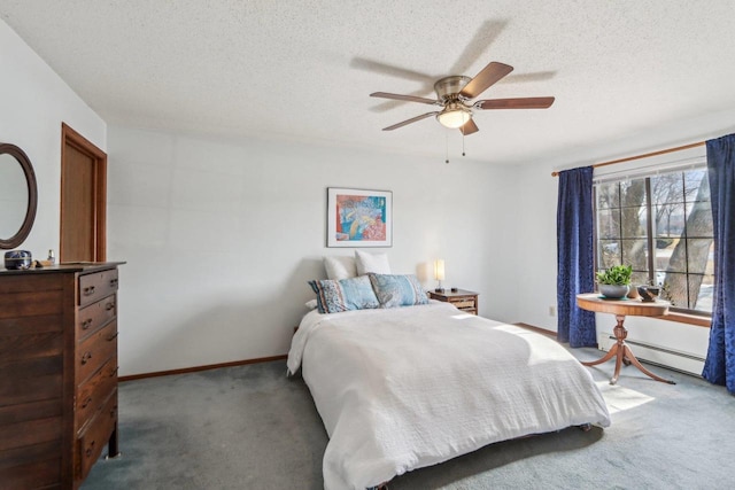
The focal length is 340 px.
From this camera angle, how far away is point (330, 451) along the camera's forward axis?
5.63 ft

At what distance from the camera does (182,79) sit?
2395 millimetres

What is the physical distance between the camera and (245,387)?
120 inches

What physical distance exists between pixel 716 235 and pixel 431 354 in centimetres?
292

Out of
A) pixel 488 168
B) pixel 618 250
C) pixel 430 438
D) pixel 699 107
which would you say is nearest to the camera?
pixel 430 438

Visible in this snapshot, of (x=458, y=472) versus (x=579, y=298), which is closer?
(x=458, y=472)

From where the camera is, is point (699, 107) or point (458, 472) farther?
point (699, 107)

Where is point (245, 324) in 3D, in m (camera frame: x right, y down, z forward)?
(-1.30, 0.84, 3.66)

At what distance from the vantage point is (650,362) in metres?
3.49

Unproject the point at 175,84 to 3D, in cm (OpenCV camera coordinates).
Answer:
(-138, -115, 246)

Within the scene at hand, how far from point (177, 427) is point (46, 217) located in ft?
5.33

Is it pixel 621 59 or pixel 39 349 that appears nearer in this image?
pixel 39 349

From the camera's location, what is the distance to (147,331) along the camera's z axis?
3.32 metres

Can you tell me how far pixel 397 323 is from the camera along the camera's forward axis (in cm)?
284

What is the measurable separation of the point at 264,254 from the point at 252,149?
44.8 inches

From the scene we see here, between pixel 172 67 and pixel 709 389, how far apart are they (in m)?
4.81

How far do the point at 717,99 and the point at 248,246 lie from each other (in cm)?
431

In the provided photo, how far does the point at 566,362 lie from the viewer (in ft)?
7.39

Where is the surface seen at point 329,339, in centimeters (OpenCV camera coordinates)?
(-29, 70, 256)

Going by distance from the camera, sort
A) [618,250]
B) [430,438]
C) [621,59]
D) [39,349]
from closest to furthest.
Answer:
[39,349]
[430,438]
[621,59]
[618,250]

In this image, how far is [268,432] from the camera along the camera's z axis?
233cm

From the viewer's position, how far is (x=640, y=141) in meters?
3.60

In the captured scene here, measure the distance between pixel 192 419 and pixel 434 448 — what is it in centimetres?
179
